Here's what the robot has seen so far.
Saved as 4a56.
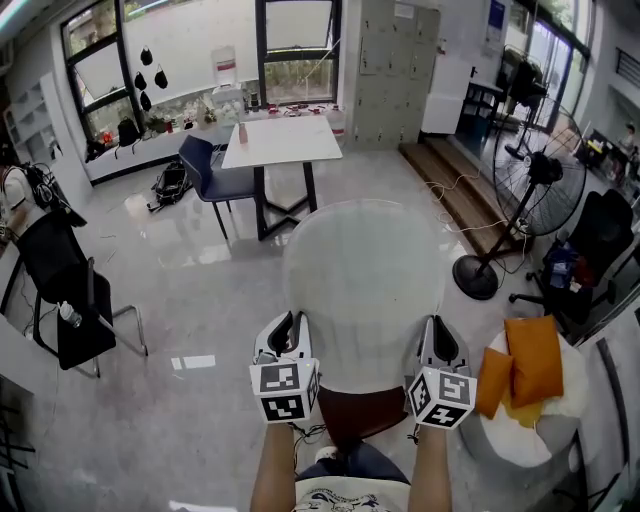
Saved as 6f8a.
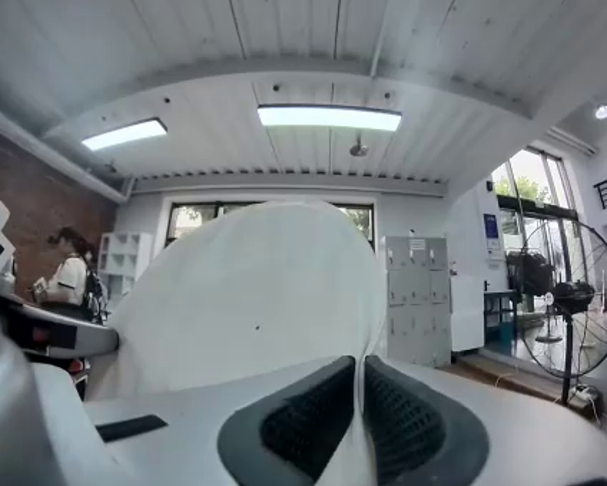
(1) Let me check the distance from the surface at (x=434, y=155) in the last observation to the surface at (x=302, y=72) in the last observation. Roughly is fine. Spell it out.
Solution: two hundred nineteen centimetres
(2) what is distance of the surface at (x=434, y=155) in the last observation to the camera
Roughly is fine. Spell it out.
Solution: two hundred sixty-four centimetres
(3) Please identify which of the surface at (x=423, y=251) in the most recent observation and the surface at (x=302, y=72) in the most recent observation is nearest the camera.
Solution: the surface at (x=302, y=72) in the most recent observation
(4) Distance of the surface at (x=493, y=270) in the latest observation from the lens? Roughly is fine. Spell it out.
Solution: three hundred one centimetres
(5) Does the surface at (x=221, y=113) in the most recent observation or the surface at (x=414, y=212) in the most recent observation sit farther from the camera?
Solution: the surface at (x=414, y=212) in the most recent observation
